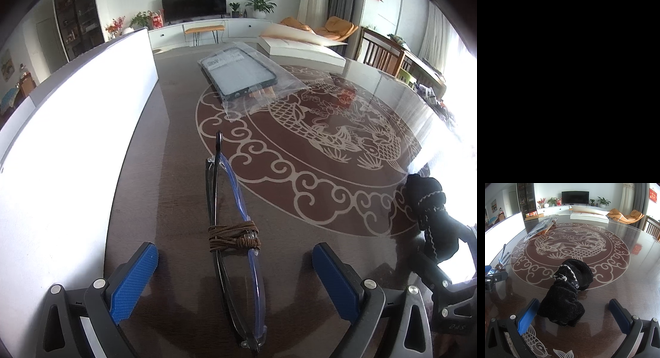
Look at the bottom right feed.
Q: Range to the crumpled black sock at column 568, row 293, in mm? Leave out the unit.
A: 79
Q: how far is the crumpled black sock at column 568, row 293 from the white flat box at column 589, row 215 in real life
I need it in mm. Leave out the unit.
A: 412
Q: Tell me: the spot at column 602, row 307 or the white flat box at column 589, row 215, which is nearer the camera?
A: spot at column 602, row 307
Q: In the actual world, the spot at column 602, row 307 is how far from the spot at column 580, row 310, in mm? Leave out the unit.
A: 38
Q: What distance is the spot at column 609, row 257 from the camera at, in mm? Leave out the unit.
A: 160
Q: Find the depth of the spot at column 594, row 328. I need it in mm. Leave out the unit.
A: 78
Q: So how far away from us is the spot at column 512, row 244 in this picture, in mm? Leave out the unit.
A: 223
